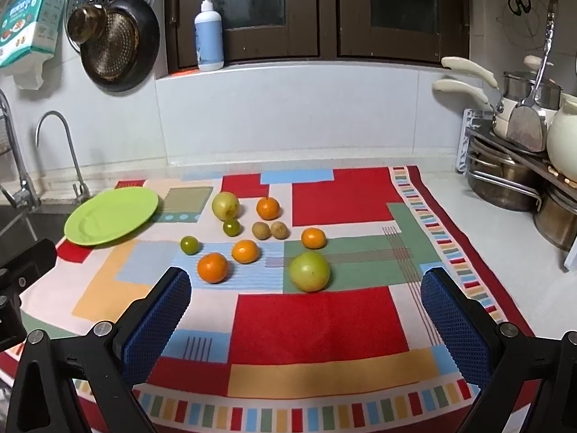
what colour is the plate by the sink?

The plate is bright green.

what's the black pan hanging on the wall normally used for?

frying or cooking food

narrower than 0.02 m, the green apple at x=310, y=272? (Y/N)

N

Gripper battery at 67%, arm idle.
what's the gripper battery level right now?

The gripper battery is at 67%.

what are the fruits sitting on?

a patchwork-patterned cloth

